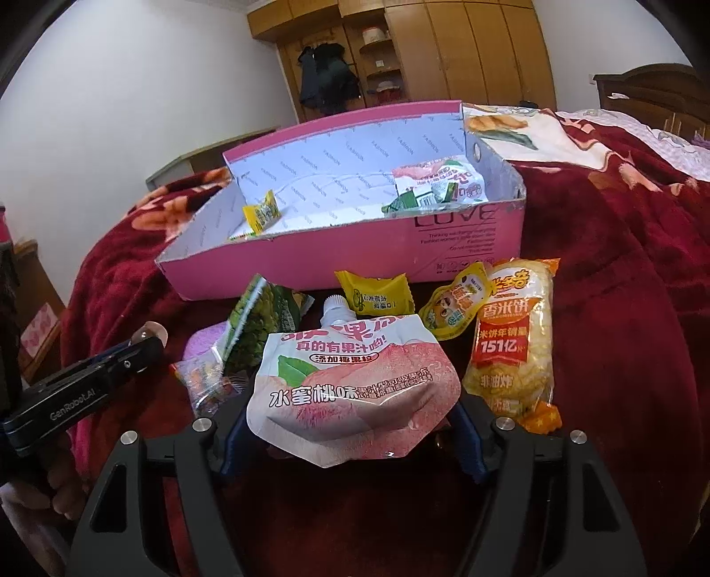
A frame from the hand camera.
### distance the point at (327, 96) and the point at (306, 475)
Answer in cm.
Close to 344.1cm.

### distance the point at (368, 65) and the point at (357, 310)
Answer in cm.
Close to 345.5cm.

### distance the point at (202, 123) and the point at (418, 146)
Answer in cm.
Close to 213.8cm.

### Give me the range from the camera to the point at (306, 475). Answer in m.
It's 0.096m away.

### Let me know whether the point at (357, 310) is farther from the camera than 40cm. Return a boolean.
false

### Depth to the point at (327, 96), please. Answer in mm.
2527mm.

